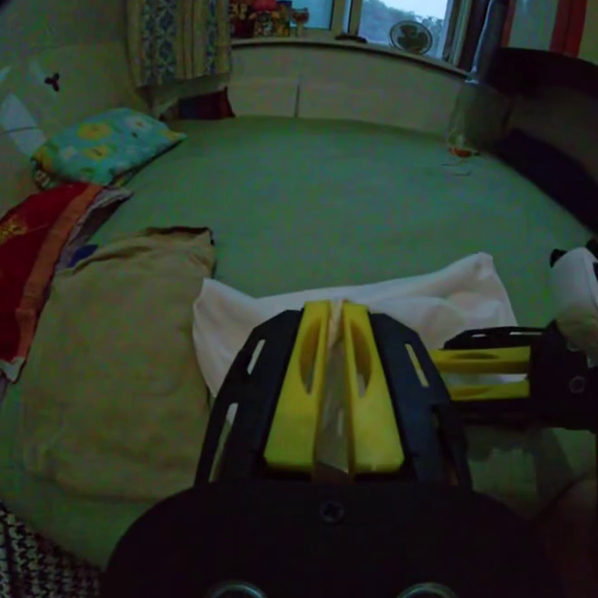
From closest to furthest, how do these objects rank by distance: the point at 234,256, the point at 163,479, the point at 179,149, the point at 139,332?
the point at 163,479
the point at 139,332
the point at 234,256
the point at 179,149

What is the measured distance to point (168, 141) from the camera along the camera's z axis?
4.447 ft

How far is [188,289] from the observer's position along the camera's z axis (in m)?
0.527

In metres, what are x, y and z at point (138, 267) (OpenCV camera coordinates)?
(-0.375, -0.077, 0.536)

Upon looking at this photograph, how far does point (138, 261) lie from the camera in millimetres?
548

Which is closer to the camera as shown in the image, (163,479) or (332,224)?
(163,479)

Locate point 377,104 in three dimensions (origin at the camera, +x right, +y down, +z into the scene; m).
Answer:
(0.627, -1.769, 1.859)

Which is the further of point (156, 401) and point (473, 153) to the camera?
point (473, 153)

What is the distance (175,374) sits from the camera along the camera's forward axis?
0.421m

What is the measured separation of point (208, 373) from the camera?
0.430 m

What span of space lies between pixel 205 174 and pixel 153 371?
3.142ft

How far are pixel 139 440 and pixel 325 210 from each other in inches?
30.54

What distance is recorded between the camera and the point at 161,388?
401mm

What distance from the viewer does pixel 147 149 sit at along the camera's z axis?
3.914ft

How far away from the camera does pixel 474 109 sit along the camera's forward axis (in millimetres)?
1700

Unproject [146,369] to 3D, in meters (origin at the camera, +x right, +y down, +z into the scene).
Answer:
(-0.281, 0.119, 0.413)

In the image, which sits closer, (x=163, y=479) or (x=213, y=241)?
(x=163, y=479)

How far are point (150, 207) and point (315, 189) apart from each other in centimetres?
65.0

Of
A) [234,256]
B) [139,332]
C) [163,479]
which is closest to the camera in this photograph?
[163,479]

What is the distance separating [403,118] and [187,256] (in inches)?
95.32

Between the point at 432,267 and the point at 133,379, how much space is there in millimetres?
738

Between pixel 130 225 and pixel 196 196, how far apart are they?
0.273 meters

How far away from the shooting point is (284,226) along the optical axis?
744mm
